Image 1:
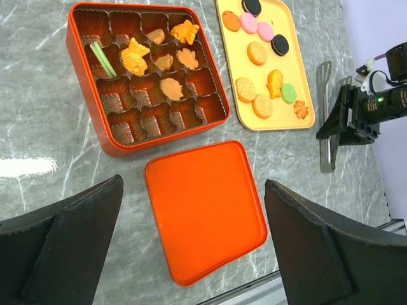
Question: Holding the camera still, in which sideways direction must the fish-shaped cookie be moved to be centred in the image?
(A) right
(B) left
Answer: B

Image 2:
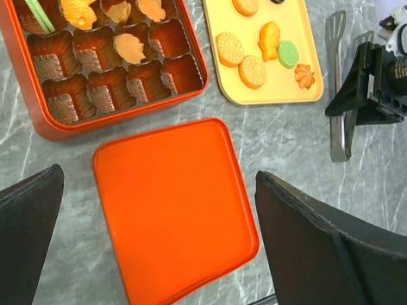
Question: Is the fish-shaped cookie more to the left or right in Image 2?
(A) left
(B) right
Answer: B

